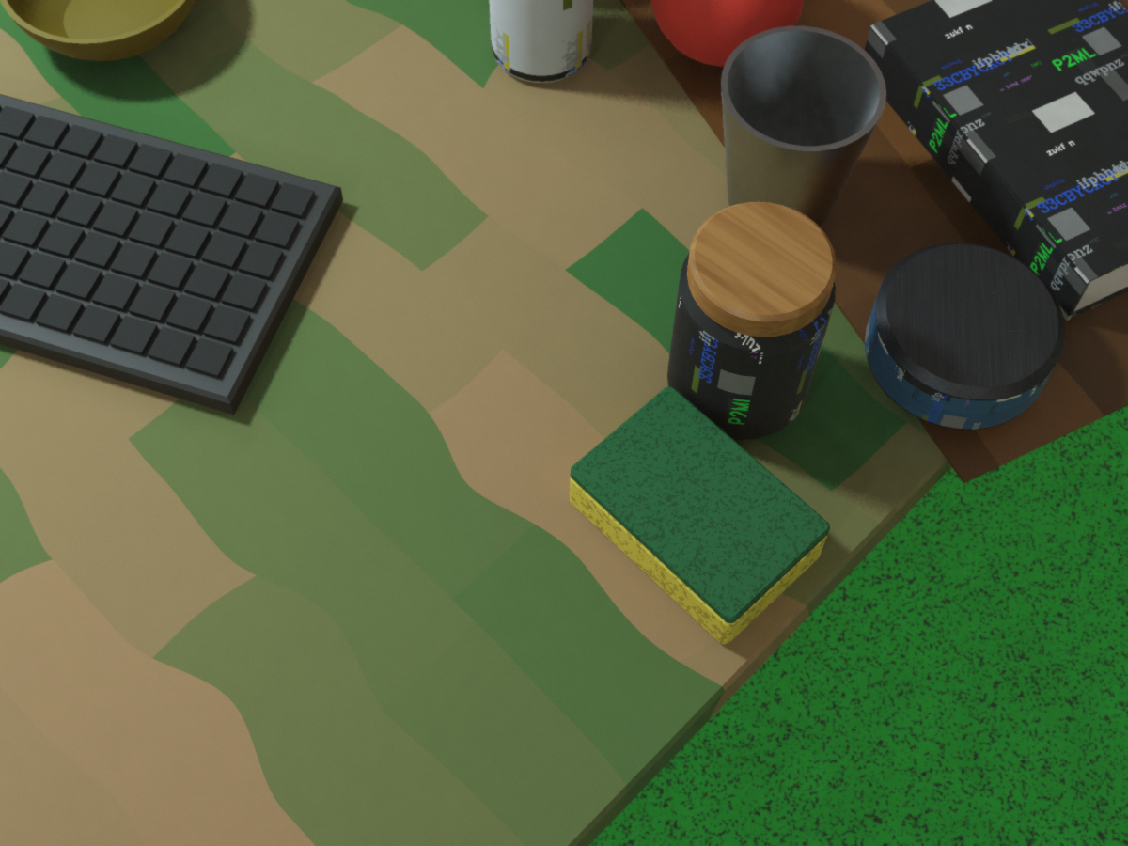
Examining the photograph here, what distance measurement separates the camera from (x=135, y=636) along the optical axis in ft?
2.080

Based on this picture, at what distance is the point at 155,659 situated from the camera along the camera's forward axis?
629 millimetres

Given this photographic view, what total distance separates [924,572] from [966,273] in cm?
97.0

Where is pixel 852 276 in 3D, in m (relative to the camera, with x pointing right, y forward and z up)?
(0.139, 0.726, 0.071)

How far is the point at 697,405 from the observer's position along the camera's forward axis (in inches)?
26.22

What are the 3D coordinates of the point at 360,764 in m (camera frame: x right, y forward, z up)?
(-0.082, 0.608, -0.138)

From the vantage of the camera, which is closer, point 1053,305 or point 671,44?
point 1053,305

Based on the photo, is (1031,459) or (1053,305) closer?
(1053,305)

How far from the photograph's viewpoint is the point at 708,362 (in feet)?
2.074

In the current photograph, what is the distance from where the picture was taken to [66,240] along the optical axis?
0.714 m

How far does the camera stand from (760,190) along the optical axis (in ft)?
2.302

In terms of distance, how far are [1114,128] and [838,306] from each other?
163 mm

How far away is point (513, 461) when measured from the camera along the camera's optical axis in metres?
0.677

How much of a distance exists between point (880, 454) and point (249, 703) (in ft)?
0.977

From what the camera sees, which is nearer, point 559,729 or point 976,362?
point 559,729

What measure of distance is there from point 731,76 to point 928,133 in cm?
12.6

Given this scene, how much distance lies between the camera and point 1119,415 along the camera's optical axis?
170.4 cm
